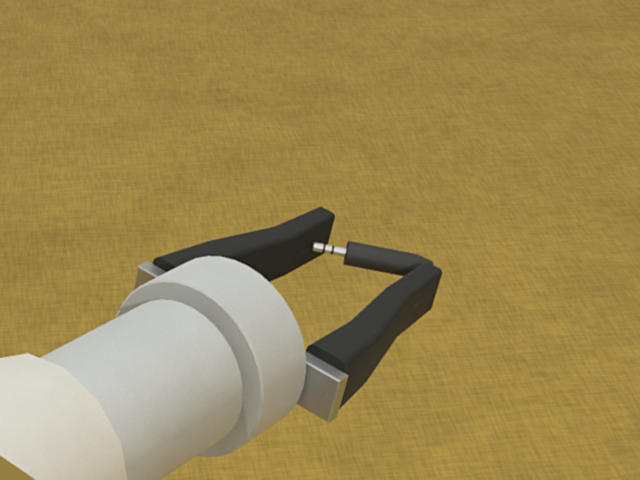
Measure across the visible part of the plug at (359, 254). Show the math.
Actual size ≈ 4.3 cm
Edges: (312, 246), (418, 266)
Apparent size = sqrt((418 - 312)^2 + (266 - 246)^2) = 108 px
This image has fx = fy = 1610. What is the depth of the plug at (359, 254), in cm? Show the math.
Depth = focal length * actual size / apparent size = 1610 * 4.3 / 108 = 64.1 cm
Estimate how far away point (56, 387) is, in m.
0.472
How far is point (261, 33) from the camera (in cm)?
146.3
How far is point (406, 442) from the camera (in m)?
0.904
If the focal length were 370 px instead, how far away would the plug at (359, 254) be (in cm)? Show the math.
Depth = focal length * actual size / apparent size = 370 * 4.3 / 108 = 14.7 cm
